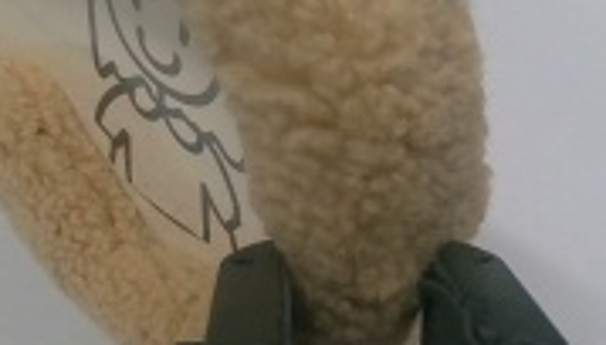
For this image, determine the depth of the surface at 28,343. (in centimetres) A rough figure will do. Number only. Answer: 17
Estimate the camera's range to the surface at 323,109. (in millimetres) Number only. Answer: 90
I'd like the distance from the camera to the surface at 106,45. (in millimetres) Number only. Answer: 140
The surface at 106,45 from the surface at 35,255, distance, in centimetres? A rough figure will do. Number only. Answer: 6
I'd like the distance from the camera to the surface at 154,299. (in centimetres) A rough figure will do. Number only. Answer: 16
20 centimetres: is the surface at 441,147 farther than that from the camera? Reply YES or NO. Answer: NO
